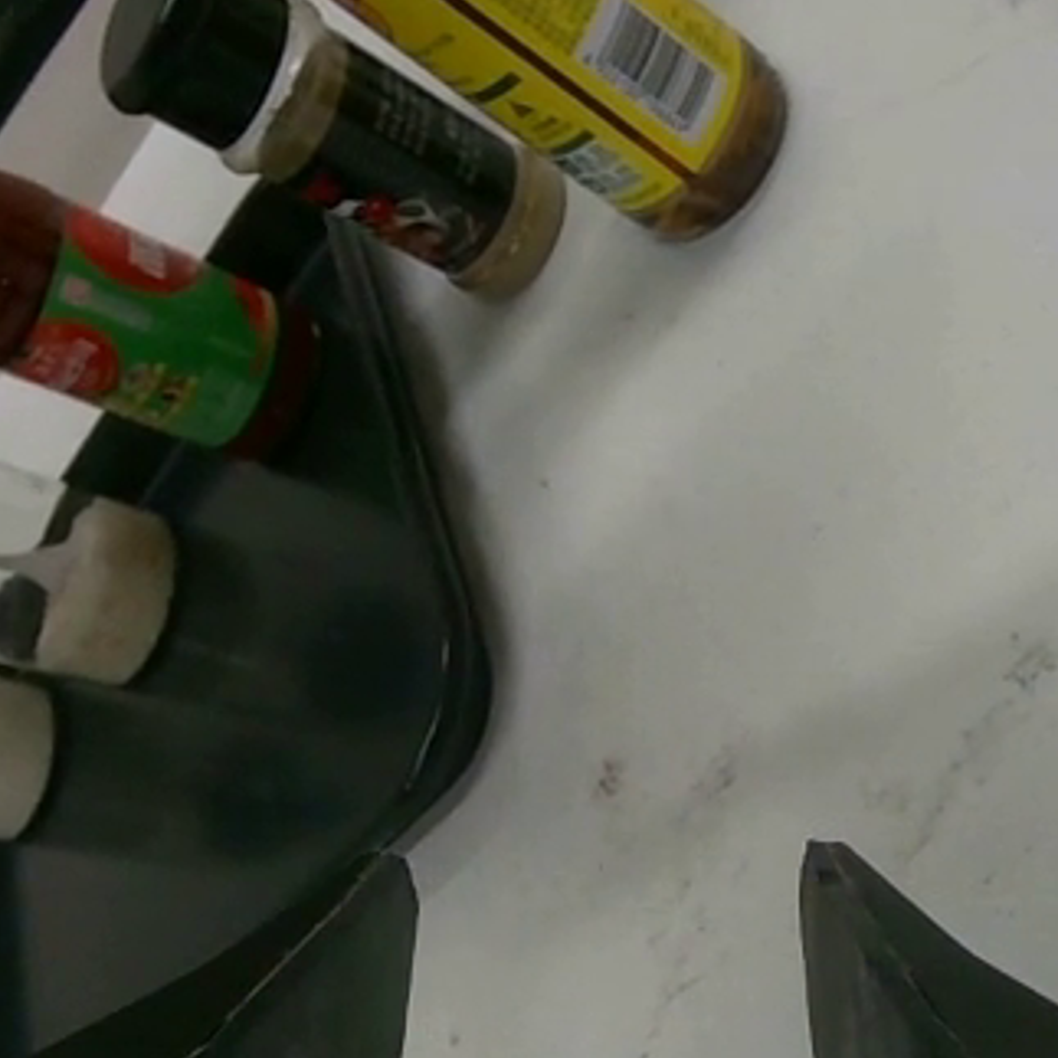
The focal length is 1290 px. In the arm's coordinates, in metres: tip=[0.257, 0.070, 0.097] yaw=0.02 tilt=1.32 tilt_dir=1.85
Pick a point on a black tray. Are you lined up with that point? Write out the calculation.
Black tray: at (21, 941)
Going straight down, the gripper lands at: (988, 948)
Offset right in the image ≈ -0.395 m
Offset up in the image ≈ 0.050 m
Image right, in the arm's axes = (cos(yaw), sin(yaw)) = (cos(0.02), sin(0.02)) = (1.000, 0.020)
Image up, in the arm's axes = (-sin(yaw), cos(yaw)) = (-0.020, 1.000)
Move = offset right × image right + offset up × image up = -0.395 × (1.000, 0.020) + 0.050 × (-0.020, 1.000) = (-0.396, 0.042) m
Target = tip + move = (0.257, 0.070) + (-0.396, 0.042) = (-0.139, 0.112) m
Distance to move = √((-0.396)² + 0.042²) = 0.398 m
Lined up (within 0.02 m)? 0.398 ≥ 0.02, so no
